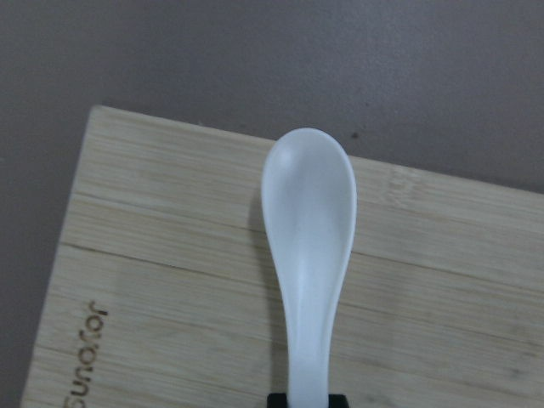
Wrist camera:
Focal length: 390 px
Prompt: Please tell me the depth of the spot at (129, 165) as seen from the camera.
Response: approximately 174 millimeters

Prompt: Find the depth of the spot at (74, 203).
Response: approximately 173 millimeters

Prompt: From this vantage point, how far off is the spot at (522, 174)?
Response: approximately 189 millimeters

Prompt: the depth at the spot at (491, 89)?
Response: approximately 193 millimeters

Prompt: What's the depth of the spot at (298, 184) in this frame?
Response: approximately 159 millimeters

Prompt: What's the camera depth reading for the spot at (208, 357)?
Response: approximately 167 millimeters

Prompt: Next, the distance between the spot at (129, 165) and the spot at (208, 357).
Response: approximately 90 millimeters

